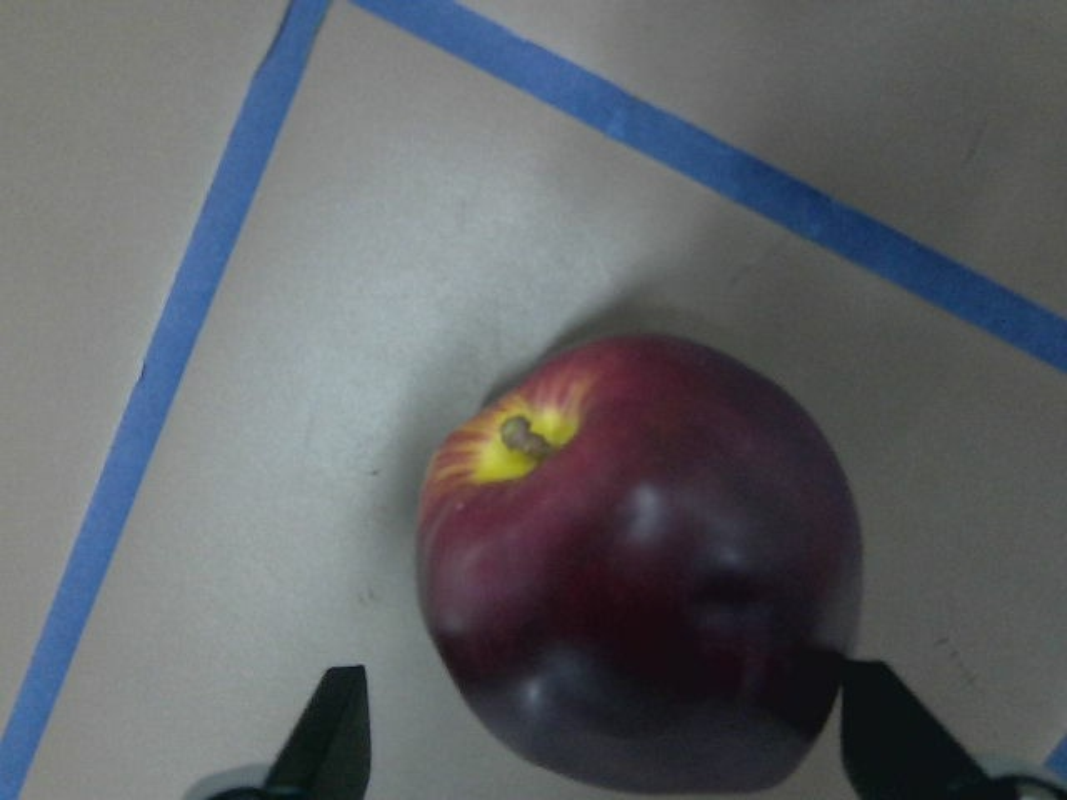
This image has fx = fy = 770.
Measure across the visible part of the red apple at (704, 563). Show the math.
Real span: about 8.6 cm
Endpoints: (419, 563), (859, 563)
Span in the image = 859 - 419 = 440 px
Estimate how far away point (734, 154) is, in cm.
16.3
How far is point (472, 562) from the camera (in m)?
0.137
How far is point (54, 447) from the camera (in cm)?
18.7
